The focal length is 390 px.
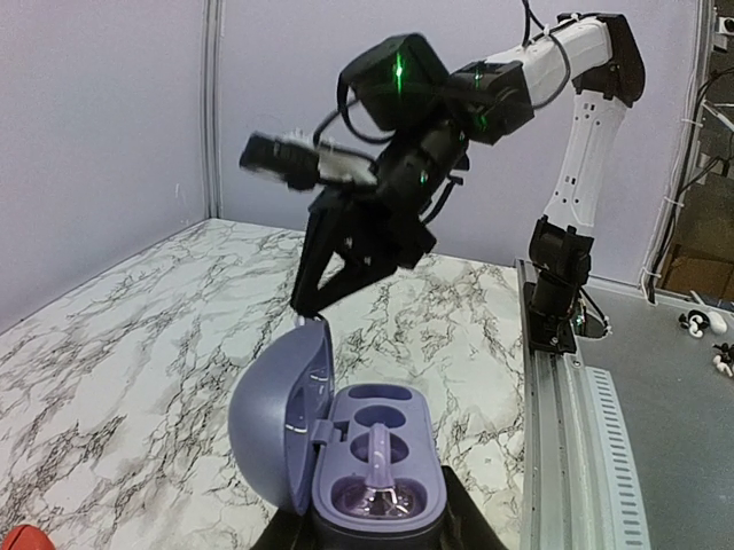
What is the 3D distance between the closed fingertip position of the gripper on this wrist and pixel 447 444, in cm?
26.9

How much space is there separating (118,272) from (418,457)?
70.2 cm

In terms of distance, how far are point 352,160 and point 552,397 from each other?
33.5 centimetres

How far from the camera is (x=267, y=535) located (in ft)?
0.202

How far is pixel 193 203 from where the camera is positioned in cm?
84.8

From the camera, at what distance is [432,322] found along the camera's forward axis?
523mm

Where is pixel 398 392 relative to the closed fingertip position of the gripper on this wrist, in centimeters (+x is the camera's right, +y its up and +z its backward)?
(0.6, 2.1, -1.6)

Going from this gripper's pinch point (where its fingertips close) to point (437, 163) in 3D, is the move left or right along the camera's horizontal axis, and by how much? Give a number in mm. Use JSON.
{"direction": "right", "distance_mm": 50}

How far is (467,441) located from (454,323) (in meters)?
0.209

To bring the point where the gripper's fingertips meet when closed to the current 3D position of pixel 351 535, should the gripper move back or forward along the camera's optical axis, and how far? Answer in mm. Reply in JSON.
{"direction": "back", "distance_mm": 33}

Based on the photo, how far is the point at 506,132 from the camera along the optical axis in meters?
0.302

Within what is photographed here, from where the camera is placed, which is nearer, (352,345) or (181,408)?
(181,408)

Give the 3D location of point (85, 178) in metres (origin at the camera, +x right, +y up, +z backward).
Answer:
(-0.513, 0.185, -0.540)

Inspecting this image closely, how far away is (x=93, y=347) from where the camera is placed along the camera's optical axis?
40.6 centimetres

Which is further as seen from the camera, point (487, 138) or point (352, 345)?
point (352, 345)

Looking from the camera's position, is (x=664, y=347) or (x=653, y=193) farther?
(x=653, y=193)

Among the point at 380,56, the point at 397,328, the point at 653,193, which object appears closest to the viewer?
the point at 380,56

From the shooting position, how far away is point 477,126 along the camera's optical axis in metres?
0.298

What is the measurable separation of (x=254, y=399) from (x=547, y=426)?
377 millimetres

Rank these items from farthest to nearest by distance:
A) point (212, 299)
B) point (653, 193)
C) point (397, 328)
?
point (653, 193) → point (212, 299) → point (397, 328)

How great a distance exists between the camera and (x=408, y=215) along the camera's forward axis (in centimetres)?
26.9

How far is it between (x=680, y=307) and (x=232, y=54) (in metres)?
1.114

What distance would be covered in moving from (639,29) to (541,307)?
1.815 ft

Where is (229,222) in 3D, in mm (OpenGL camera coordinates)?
(-333, 137, -848)

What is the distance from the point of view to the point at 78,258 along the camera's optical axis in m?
0.560

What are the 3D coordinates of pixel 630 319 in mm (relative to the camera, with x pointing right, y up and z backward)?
(441, -63, -565)

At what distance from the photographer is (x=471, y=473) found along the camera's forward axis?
0.997 feet
